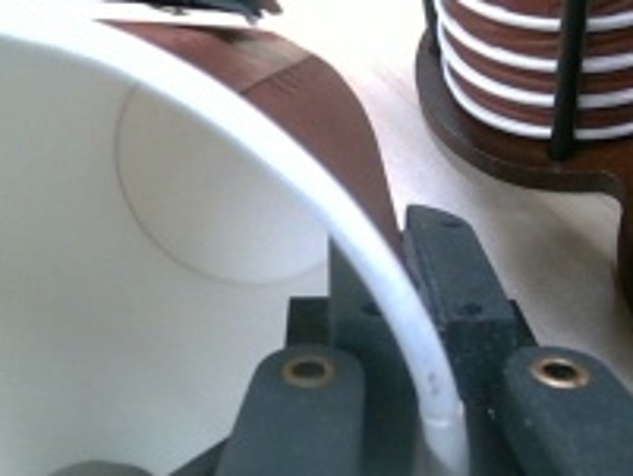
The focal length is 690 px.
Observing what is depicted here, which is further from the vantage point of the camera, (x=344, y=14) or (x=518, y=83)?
(x=344, y=14)

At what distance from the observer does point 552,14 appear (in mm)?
173

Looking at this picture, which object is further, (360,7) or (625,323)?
(360,7)

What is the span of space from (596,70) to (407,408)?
5.58 inches

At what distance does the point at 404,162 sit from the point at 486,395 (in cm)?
16.7

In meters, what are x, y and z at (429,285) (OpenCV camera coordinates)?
(0.014, 0.006, 0.086)

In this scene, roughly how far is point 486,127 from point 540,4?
0.057m

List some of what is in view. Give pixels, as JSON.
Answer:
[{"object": "dark wire holder", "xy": [552, 159]}]

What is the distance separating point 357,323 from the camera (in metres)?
0.079

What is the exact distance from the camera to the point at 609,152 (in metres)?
0.206

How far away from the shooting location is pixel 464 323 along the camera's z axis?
0.077m

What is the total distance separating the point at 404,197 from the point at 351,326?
0.155 metres

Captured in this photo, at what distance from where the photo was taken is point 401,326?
0.238ft

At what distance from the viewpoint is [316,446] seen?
0.200ft

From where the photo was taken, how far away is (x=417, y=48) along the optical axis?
252mm

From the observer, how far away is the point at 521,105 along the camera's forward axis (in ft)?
0.673

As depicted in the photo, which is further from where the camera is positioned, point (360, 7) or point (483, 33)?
point (360, 7)

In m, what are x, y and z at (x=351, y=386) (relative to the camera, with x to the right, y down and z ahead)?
(0.004, 0.015, 0.069)
